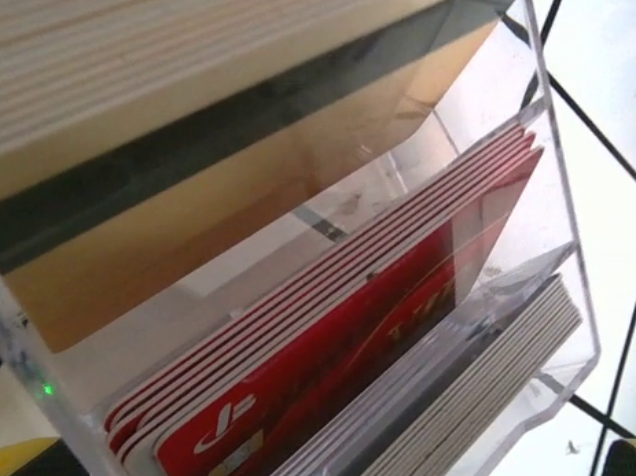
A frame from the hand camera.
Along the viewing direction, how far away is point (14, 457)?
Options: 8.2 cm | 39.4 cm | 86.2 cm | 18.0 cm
8.2 cm
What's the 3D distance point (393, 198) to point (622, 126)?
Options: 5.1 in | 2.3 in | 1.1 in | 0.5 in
5.1 in
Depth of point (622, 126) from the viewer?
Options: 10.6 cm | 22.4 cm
22.4 cm
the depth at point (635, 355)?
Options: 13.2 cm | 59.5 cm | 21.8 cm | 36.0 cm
21.8 cm
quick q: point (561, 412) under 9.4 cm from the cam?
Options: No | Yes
No
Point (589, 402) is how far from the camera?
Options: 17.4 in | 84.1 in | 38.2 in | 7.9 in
7.9 in
